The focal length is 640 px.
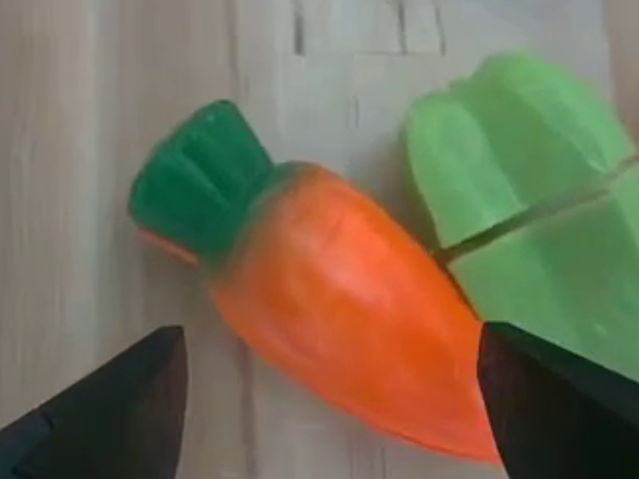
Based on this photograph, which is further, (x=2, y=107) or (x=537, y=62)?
(x=2, y=107)

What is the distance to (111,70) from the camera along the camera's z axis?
0.154 metres

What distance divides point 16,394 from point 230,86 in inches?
3.47

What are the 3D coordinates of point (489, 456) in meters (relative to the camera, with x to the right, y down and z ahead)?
(0.033, 0.043, 0.130)

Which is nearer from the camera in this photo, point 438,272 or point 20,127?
point 438,272

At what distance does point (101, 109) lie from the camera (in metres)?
0.152

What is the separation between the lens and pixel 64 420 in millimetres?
69

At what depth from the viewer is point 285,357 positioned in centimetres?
12.2

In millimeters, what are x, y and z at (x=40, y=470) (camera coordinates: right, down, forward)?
(-26, 22, 59)

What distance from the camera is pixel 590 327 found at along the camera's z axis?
0.422 ft

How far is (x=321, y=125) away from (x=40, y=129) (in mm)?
68

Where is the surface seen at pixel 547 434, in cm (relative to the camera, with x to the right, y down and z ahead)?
(3.0, 2.6, 8.7)

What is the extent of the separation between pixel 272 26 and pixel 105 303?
3.14 inches

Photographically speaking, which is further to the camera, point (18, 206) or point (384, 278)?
point (18, 206)

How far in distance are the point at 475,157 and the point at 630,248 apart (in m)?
0.033

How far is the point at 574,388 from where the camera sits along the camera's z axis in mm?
80

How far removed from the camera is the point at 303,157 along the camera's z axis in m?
0.157

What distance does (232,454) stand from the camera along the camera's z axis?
0.145 m

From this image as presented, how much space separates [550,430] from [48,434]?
6.2 centimetres

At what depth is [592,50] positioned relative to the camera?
6.79 inches

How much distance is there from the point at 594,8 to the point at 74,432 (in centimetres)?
16.8
